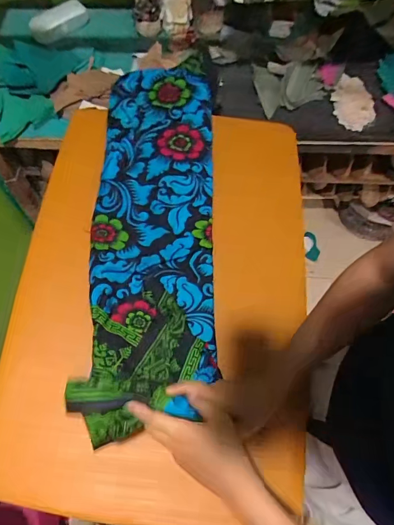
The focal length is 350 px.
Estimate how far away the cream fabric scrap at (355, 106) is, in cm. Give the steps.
Edges: (352, 77), (352, 131)
Actual size ≈ 13.2 cm
Size in the image = 131 - 77 = 54 px
Depth = focal length × actual size / size in the image = 350 × 13.2 / 54 = 85.6 cm
